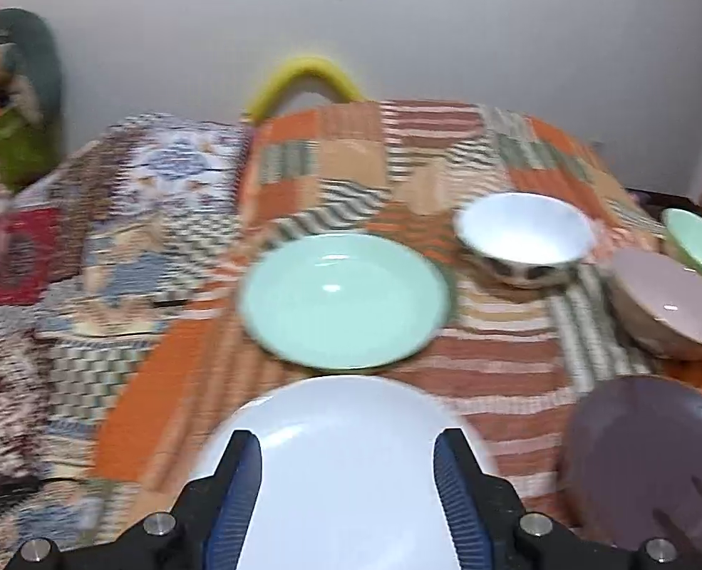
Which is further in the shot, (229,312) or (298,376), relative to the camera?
(229,312)

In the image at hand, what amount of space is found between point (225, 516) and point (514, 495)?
0.061m

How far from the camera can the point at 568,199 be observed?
0.572 m

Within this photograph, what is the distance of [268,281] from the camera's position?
413 mm

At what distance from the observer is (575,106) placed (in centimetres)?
156.9

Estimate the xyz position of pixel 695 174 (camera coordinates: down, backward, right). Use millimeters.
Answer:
(-679, -1845, 1926)

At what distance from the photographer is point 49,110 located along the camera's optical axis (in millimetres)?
1130

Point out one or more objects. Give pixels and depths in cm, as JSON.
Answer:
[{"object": "patchwork cloth", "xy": [492, 360], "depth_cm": 33.9}]

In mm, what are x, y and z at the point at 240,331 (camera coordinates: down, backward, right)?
(40, -380, -98)

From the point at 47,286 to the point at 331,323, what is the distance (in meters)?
0.535

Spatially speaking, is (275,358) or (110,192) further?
(110,192)

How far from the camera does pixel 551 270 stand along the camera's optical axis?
0.376 m

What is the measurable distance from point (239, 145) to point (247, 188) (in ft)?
0.370

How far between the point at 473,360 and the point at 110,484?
0.301 meters

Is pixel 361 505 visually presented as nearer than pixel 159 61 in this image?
Yes

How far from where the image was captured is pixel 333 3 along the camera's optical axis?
4.065 ft

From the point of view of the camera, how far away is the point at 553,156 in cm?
69.4

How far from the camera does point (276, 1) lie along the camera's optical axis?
1.210m
